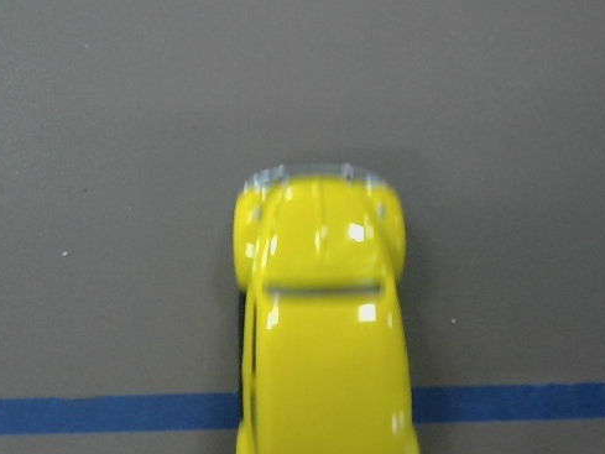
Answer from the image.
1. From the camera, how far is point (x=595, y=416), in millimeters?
173 mm
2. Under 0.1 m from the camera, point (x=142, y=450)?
No
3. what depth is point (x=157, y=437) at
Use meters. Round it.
0.17 m
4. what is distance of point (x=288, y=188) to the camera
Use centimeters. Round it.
15 cm
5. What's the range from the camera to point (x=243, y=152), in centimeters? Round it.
19 cm
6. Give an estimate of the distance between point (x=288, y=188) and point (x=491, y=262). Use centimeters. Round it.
7 cm
